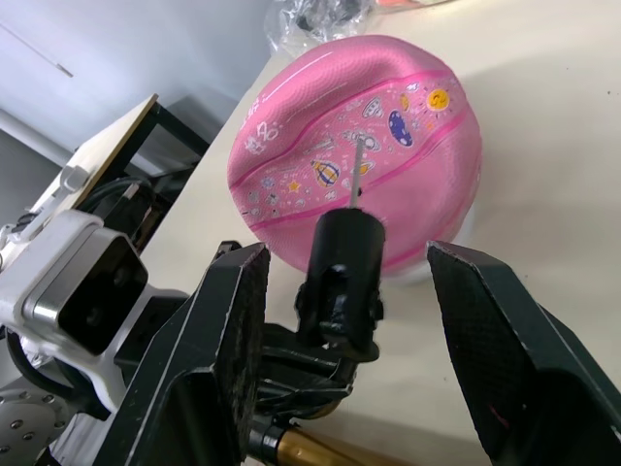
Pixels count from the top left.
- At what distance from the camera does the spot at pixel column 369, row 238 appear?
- 9.4 centimeters
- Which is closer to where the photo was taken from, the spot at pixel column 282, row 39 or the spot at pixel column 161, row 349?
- the spot at pixel column 161, row 349
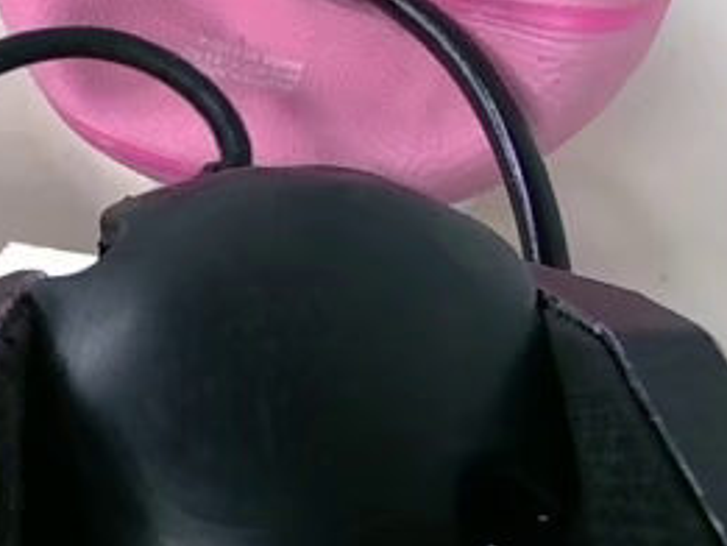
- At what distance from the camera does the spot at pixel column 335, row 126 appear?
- 24.7 centimeters
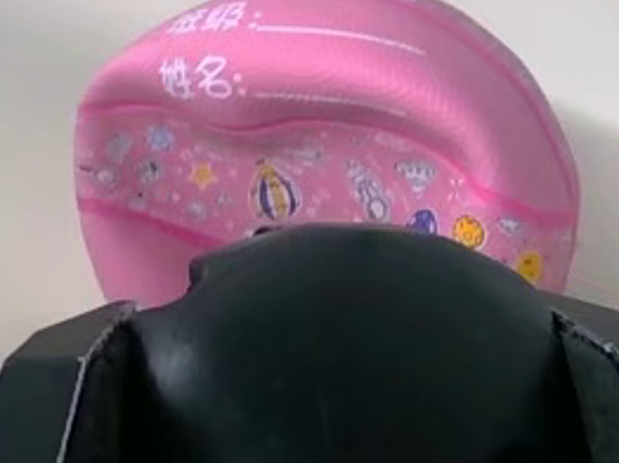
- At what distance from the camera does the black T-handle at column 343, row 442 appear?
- 7.5 centimeters
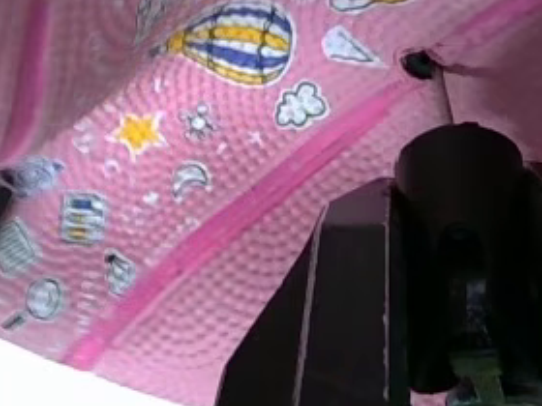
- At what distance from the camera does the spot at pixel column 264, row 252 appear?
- 13.3 centimeters
